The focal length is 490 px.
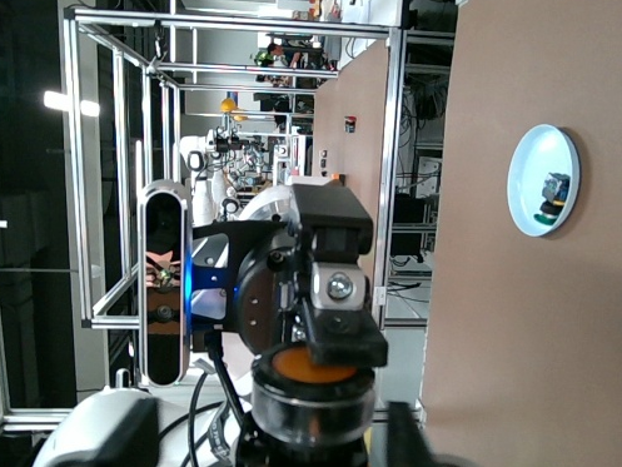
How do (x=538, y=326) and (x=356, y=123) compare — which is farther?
(x=356, y=123)

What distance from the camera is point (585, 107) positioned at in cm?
73.7

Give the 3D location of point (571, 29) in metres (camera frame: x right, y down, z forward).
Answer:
(0.415, -0.325, 0.775)

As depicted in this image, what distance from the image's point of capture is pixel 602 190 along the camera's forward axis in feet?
2.272

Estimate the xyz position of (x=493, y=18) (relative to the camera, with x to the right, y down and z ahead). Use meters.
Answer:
(0.388, -0.458, 1.036)

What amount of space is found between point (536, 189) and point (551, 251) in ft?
0.355

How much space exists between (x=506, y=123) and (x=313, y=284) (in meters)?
0.924

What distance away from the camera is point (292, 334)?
0.658 ft

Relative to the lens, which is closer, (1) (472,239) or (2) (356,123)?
(1) (472,239)

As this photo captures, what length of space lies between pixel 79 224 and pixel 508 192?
164.3 centimetres

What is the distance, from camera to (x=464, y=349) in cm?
112.0

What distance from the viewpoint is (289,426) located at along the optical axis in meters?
0.127

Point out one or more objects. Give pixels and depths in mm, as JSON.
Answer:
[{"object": "orange cap", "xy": [311, 372], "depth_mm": 136}]

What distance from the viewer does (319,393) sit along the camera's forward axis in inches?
5.02

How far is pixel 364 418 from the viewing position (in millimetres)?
132

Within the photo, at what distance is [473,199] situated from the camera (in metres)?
1.104

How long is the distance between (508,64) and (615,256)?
479 mm

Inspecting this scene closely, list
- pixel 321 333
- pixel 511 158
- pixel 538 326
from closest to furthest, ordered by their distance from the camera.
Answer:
pixel 321 333 → pixel 538 326 → pixel 511 158
